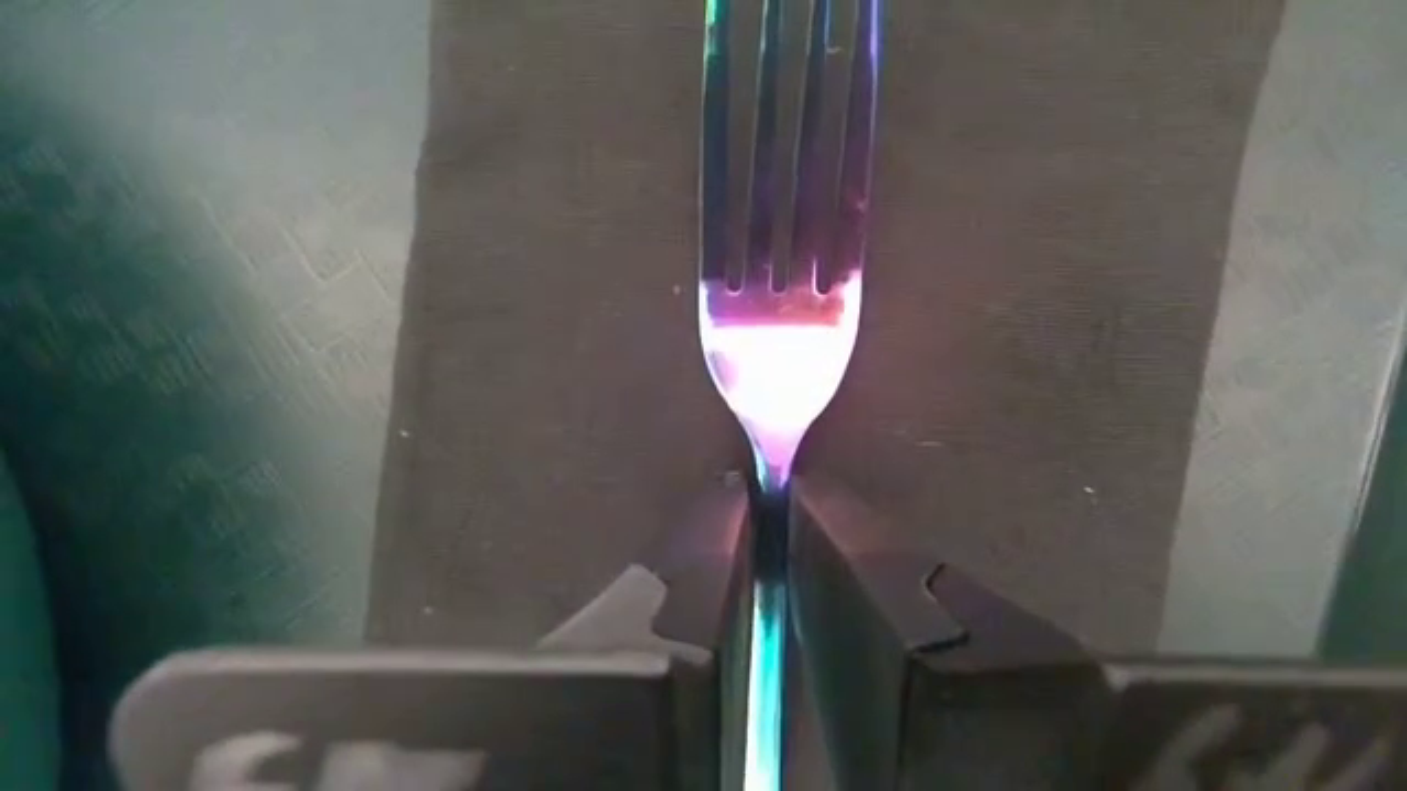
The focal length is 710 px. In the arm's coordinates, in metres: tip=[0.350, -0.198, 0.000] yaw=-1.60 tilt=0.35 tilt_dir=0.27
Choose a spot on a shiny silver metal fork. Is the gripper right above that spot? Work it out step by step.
Shiny silver metal fork: at (781, 357)
Where the gripper would land: (771, 515)
Error right in the image: about 0.001 m
Error up in the image: about 0.024 m
Image right, in the arm's axes = (cos(yaw), sin(yaw)) = (cos(-1.60), sin(-1.60)) = (-0.029, -1.000)
Image up, in the arm's axes = (-sin(yaw), cos(yaw)) = (1.000, -0.029)
Move = error right * image right + error up * image up = 0.001 * (-0.029, -1.000) + 0.024 * (1.000, -0.029) = (0.024, -0.002) m
Target = tip + move = (0.350, -0.198) + (0.024, -0.002) = (0.374, -0.200) m
Distance to move = sqrt(0.024^2 + (-0.002)^2) = 0.024 m
Lined up (within 0.02 m)? 0.024 >= 0.02, so no
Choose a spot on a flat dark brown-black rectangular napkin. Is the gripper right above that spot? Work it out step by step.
Flat dark brown-black rectangular napkin: at (992, 330)
Where the gripper would land: (771, 515)
Error right in the image: about 0.031 m
Error up in the image: about 0.028 m
Image right, in the arm's axes = (cos(yaw), sin(yaw)) = (cos(-1.60), sin(-1.60)) = (-0.029, -1.000)
Image up, in the arm's axes = (-sin(yaw), cos(yaw)) = (1.000, -0.029)
Move = error right * image right + error up * image up = 0.031 * (-0.029, -1.000) + 0.028 * (1.000, -0.029) = (0.027, -0.032) m
Target = tip + move = (0.350, -0.198) + (0.027, -0.032) = (0.377, -0.230) m
Distance to move = sqrt(0.027^2 + (-0.032)^2) = 0.042 m
Lined up (within 0.02 m)? 0.042 >= 0.02, so no
